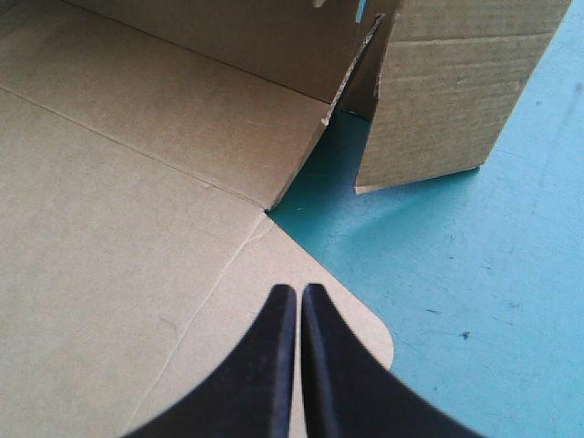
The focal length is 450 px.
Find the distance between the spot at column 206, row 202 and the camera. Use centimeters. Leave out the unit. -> 27.4
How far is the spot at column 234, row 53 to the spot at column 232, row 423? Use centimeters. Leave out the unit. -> 29.5
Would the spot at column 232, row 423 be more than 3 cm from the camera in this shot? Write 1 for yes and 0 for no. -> 1
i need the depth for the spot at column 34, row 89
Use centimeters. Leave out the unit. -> 31.9
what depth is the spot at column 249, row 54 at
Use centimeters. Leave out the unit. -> 31.6
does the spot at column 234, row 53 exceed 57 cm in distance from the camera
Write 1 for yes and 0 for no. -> 0
